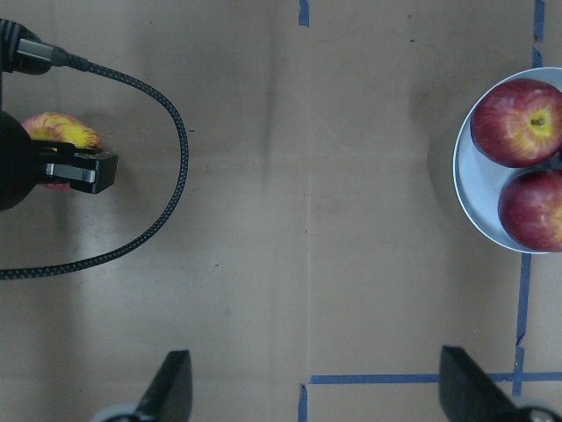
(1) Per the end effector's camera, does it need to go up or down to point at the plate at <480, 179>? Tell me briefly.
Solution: Should be up.
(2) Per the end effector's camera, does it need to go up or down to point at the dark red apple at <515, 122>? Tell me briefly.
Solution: Should be up.
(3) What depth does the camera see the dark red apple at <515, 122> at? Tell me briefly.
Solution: I'd say 350 millimetres.
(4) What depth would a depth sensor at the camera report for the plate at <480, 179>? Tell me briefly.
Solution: The depth is 414 millimetres.
